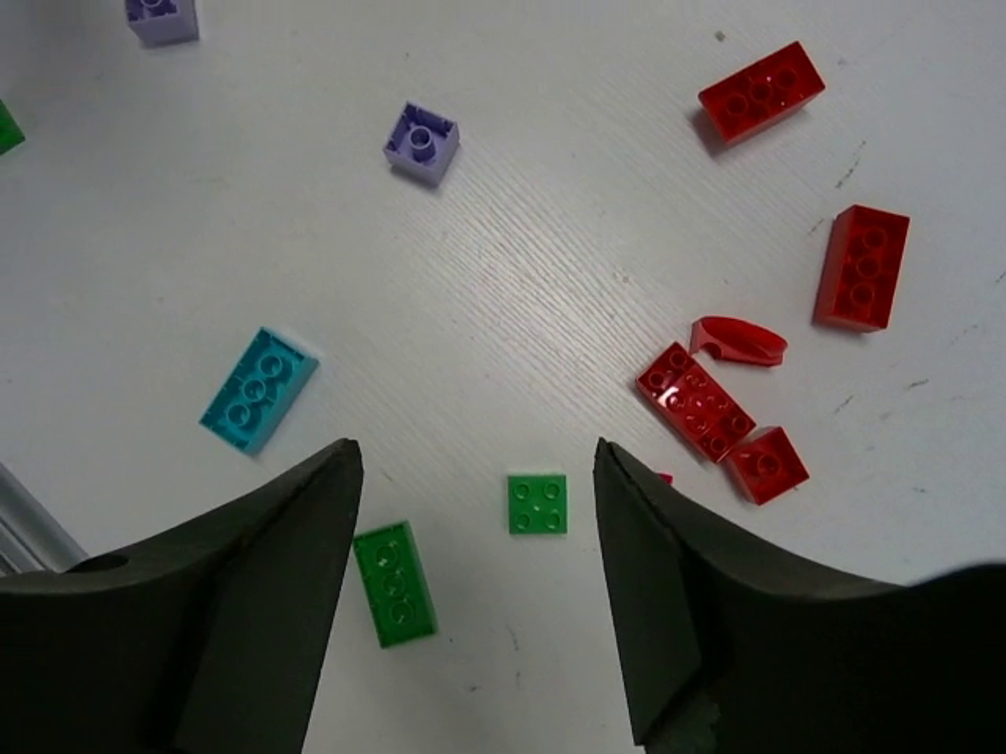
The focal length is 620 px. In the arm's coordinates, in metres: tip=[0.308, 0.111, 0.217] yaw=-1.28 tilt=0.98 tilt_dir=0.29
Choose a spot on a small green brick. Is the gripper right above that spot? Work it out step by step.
Small green brick: at (403, 613)
Where the gripper would land: (495, 449)
Offset right in the image ≈ -0.051 m
Offset up in the image ≈ -0.091 m
Image right, in the arm's axes = (cos(yaw), sin(yaw)) = (cos(-1.28), sin(-1.28)) = (0.287, -0.958)
Image up, in the arm's axes = (-sin(yaw), cos(yaw)) = (0.958, 0.287)
Move = offset right × image right + offset up × image up = -0.051 × (0.287, -0.958) + (-0.091) × (0.958, 0.287) = (-0.102, 0.023) m
Target = tip + move = (0.308, 0.111) + (-0.102, 0.023) = (0.206, 0.134) m
Distance to move = √((-0.102)² + 0.023²) = 0.105 m
Lined up (within 0.02 m)? 0.105 ≥ 0.02, so no
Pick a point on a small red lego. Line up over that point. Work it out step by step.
Small red lego: at (868, 242)
Where the gripper would land: (495, 449)
Offset right in the image ≈ 0.204 m
Offset up in the image ≈ 0.113 m
Image right, in the arm's axes = (cos(yaw), sin(yaw)) = (cos(-1.28), sin(-1.28)) = (0.287, -0.958)
Image up, in the arm's axes = (-sin(yaw), cos(yaw)) = (0.958, 0.287)
Move = offset right × image right + offset up × image up = 0.204 × (0.287, -0.958) + 0.113 × (0.958, 0.287) = (0.167, -0.163) m
Target = tip + move = (0.308, 0.111) + (0.167, -0.163) = (0.475, -0.052) m
Distance to move = √(0.167² + (-0.163)²) = 0.233 m
Lined up to begin with (within 0.02 m)? 0.233 ≥ 0.02, so no
